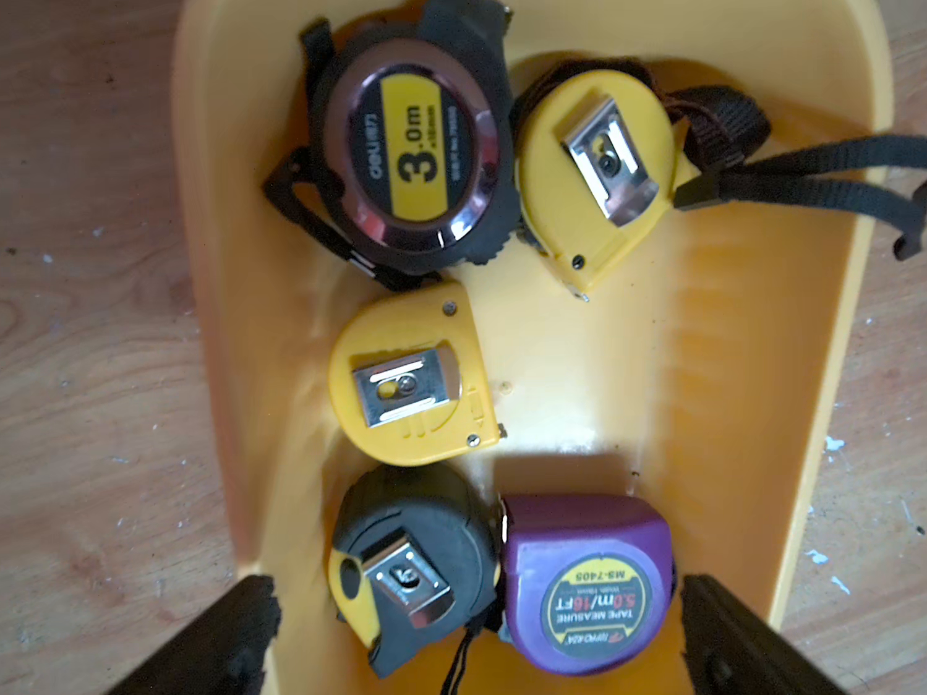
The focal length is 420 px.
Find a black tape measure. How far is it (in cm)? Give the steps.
Pixel: (405, 158)
Edges: (293, 151), (511, 139)
Apparent size = √((511 - 293)² + (151 - 139)²) = 218 px
True size ≈ 6.1 cm
Distance = focal length × true size / apparent size = 420 × 6.1 / 218 = 11.8 cm
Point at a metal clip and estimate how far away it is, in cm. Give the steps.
Pixel: (599, 145)
Edges: (585, 117), (641, 213)
Apparent size = √((641 - 585)² + (213 - 117)²) = 111 px
True size ≈ 3.4 cm
Distance = focal length × true size / apparent size = 420 × 3.4 / 111 = 12.9 cm
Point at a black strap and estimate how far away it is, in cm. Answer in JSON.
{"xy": [294, 171], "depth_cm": 11.4}
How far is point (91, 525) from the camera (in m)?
0.163
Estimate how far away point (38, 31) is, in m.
0.124
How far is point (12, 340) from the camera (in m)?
0.143
